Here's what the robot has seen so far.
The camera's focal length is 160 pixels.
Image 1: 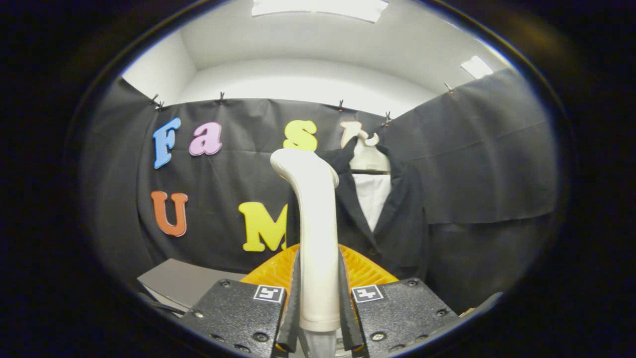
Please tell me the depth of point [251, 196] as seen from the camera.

72.5 cm

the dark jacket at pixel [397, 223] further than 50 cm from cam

no

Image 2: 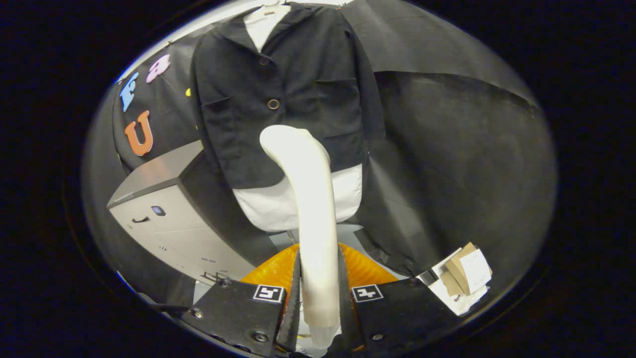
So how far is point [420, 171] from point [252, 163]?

65.1 cm

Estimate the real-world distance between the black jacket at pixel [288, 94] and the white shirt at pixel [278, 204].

27.9 cm

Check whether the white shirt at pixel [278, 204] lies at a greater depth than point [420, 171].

no

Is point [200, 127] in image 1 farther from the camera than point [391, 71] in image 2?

yes

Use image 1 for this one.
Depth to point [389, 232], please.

36.8 cm

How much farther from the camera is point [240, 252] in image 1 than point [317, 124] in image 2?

36.5 cm

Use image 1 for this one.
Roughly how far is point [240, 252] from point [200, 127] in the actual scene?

79.4 cm

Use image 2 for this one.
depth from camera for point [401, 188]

77.7 cm

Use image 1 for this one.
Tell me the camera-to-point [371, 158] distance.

43.2 cm

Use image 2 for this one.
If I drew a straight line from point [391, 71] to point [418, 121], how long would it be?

26.4 cm

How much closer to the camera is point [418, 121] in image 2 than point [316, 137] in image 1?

40.1 cm

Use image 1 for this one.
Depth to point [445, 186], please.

57.2 cm

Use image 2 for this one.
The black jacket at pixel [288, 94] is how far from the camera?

25.8 cm

